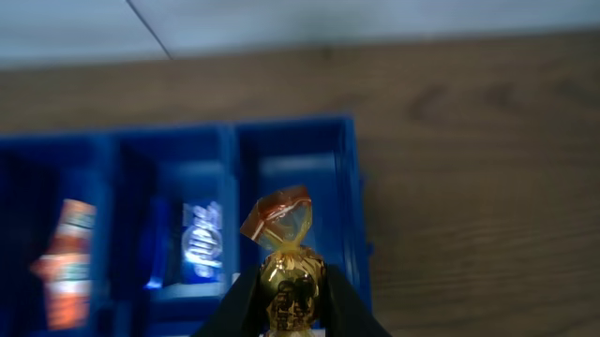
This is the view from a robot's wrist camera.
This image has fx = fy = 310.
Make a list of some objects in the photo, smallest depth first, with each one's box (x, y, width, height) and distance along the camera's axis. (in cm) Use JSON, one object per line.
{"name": "orange candy packet", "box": [31, 199, 65, 131], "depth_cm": 25.3}
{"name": "blue candy packet", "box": [181, 200, 42, 84], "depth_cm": 27.8}
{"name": "blue compartment tray", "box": [0, 117, 370, 219], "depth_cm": 29.4}

